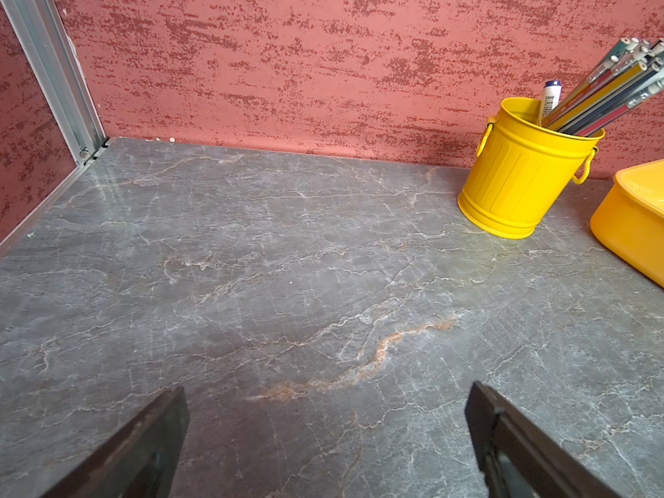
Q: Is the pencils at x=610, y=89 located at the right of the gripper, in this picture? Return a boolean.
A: True
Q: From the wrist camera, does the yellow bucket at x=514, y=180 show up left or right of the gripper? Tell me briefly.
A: Looks like right.
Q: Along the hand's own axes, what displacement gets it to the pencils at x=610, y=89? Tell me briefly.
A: You'd move 0.218 meters right, 0.080 meters up and 0.187 meters forward.
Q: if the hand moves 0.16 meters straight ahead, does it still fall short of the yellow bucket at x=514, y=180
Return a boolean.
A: True
